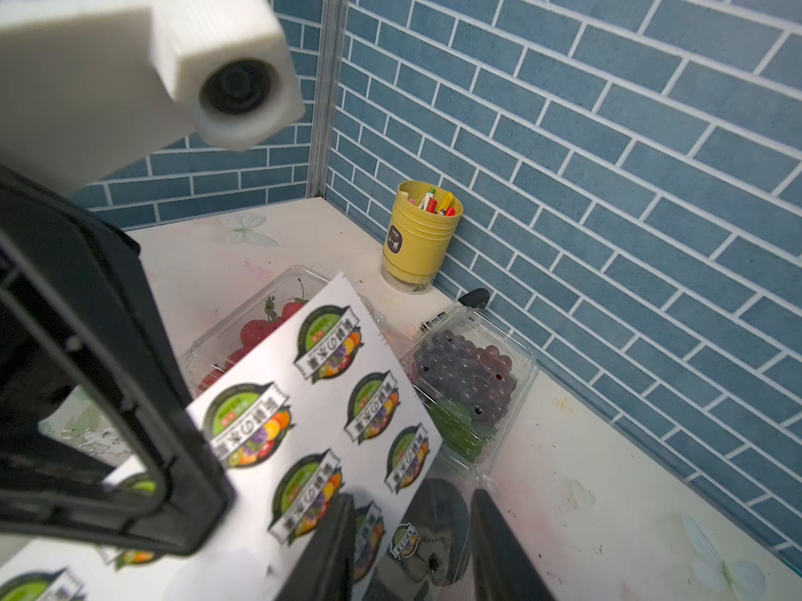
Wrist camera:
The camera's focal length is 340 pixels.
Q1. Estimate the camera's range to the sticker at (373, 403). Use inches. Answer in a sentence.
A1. In camera coordinates, the sticker at (373, 403) has a depth of 4.2 in.

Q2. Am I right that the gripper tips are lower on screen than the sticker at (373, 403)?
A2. Yes.

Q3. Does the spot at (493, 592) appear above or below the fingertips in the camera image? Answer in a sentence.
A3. In the camera image, the spot at (493, 592) is below the fingertips.

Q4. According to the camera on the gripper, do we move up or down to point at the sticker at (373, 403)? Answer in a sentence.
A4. In the gripper's camera frame, the direction toward the sticker at (373, 403) is up.

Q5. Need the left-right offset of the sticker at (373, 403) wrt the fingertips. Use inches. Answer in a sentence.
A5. Taken left-right from the claw, the sticker at (373, 403) is located 0.4 in left.

